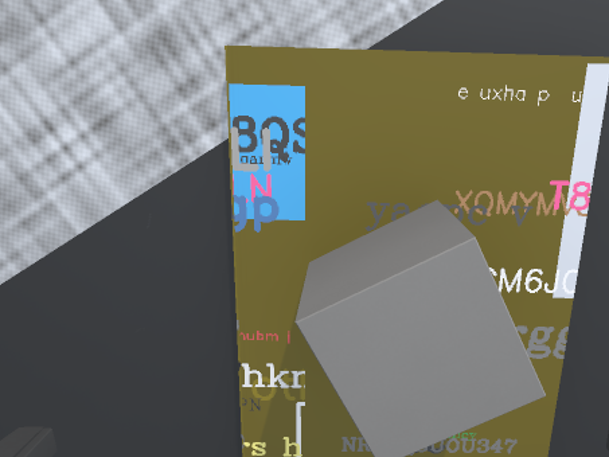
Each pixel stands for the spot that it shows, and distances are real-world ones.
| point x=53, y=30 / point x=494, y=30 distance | 13.9 cm. |
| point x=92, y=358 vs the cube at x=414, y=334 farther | Point x=92, y=358. |
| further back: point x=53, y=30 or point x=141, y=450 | Point x=141, y=450. |
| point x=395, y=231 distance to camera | 14.2 cm. |
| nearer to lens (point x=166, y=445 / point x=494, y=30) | Point x=494, y=30. |
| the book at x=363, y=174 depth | 15.2 cm. |
